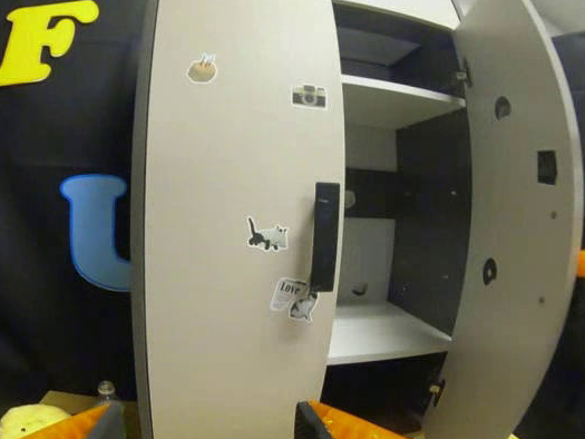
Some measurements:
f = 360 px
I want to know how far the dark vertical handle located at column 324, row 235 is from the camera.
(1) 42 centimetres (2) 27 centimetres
1
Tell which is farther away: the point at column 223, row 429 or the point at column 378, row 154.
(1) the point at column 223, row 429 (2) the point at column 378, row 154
2
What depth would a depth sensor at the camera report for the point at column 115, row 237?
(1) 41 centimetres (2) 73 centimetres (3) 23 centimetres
2
